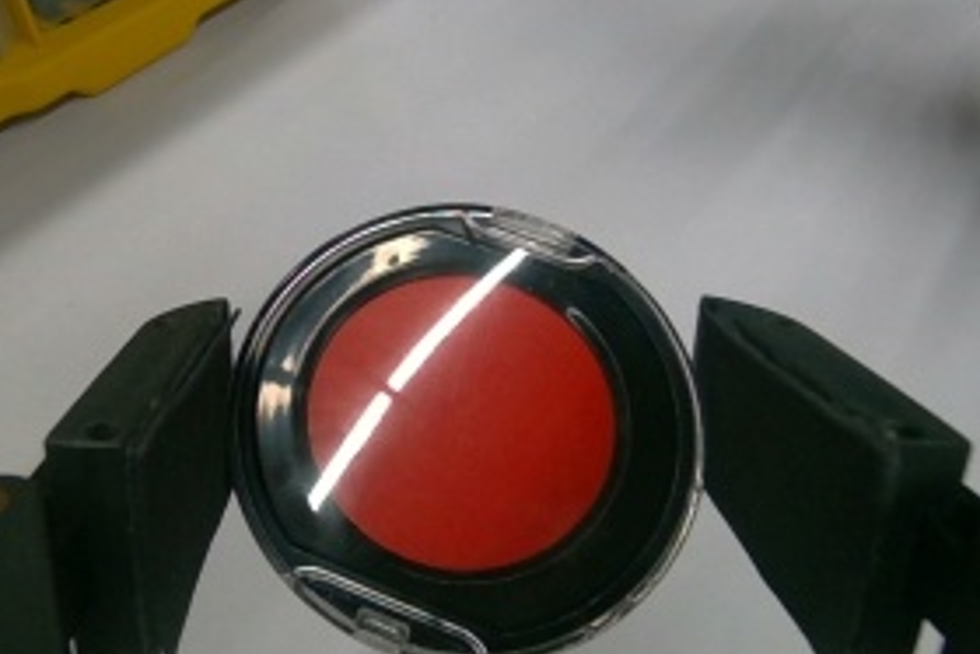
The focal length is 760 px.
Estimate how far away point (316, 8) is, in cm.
33.8
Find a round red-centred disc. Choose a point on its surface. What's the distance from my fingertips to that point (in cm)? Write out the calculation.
Where the fingertips would meet: pixel (448, 358), depth ~ 11.4 cm
Round red-centred disc: pixel (460, 396), depth ~ 8.3 cm
Ahead = object depth - fingertip depth = 8.3 - 11.4 = -3.1 cm
Right of the fingertips ~ -0.1 cm
Down from the fingertips ~ 0.2 cm
Straight-line distance = sqrt(ahead**2 + right**2 + down**2) = sqrt((-3.1)**2 + (-0.1)**2 + 0.2**2) = 3.1 cm
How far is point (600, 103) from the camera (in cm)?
30.5
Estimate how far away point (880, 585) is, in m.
0.067
